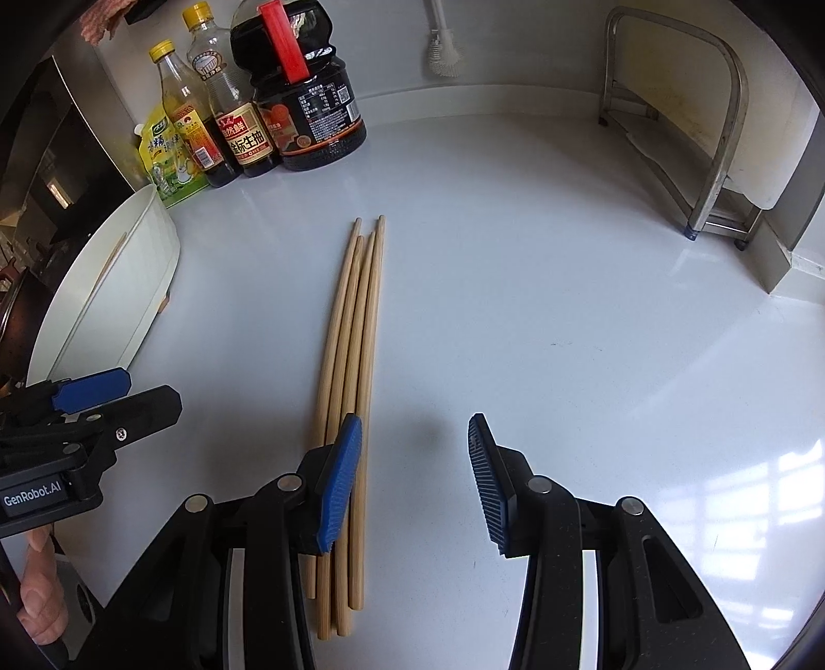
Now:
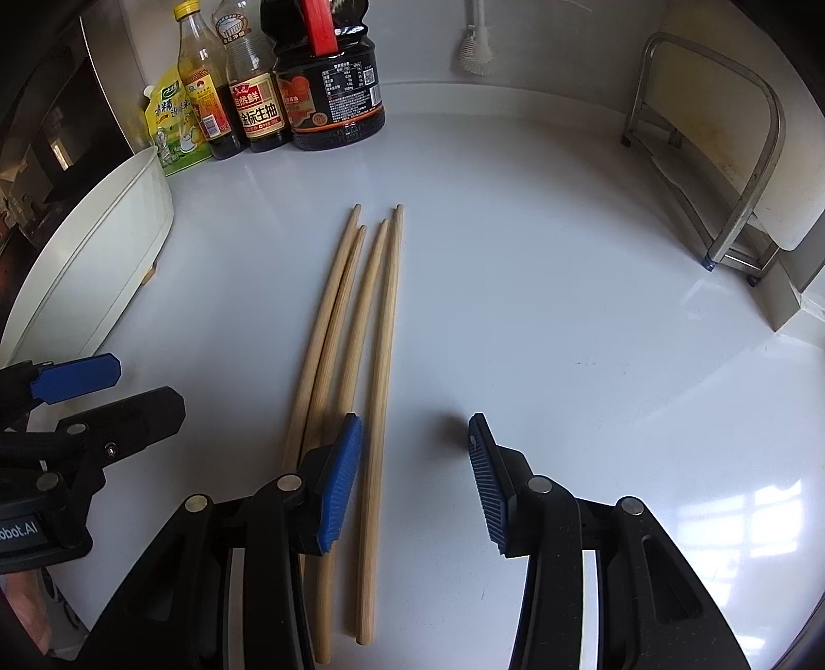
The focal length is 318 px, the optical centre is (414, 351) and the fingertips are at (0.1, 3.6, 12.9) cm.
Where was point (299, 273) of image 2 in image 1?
[305, 288]
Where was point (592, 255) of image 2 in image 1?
[568, 241]
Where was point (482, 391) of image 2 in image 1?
[470, 386]
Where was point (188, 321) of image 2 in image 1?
[205, 342]
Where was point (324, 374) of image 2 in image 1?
[329, 378]
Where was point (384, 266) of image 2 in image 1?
[369, 274]
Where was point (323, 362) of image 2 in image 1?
[328, 367]
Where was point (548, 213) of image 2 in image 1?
[523, 205]
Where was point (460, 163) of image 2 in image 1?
[438, 167]
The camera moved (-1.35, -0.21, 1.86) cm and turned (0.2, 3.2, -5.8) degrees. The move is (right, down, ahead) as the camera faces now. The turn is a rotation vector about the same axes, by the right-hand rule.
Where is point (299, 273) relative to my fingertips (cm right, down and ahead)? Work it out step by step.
Same point in image 1: (305, 288)
Lens distortion: small
Corrected for the turn = (305, 288) rotated by (-0.2, -3.2, 5.8) degrees = (292, 276)
Disparity in x = 292 - 299 = -7 px, too small to triangulate
Depth by eye ~ 17.6 cm
Right of the camera ~ -6.8 cm
Down from the camera ~ -4.6 cm
Offset = (right, down, depth) - fingertips = (-6.8, -4.6, 17.6) - (0.1, 3.6, 12.9) = (-6.9, -8.2, 4.7) cm
Is that point where the fingertips would close? no
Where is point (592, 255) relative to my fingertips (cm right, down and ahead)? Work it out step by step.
Same point in image 1: (568, 241)
Lens distortion: too large to triangulate
Depth by eye ~ 16.9 cm
Right of the camera ~ 11.1 cm
Down from the camera ~ -6.0 cm
Offset = (right, down, depth) - fingertips = (11.1, -6.0, 16.9) - (0.1, 3.6, 12.9) = (11.0, -9.6, 4.0) cm
Is that point where the fingertips would close? no
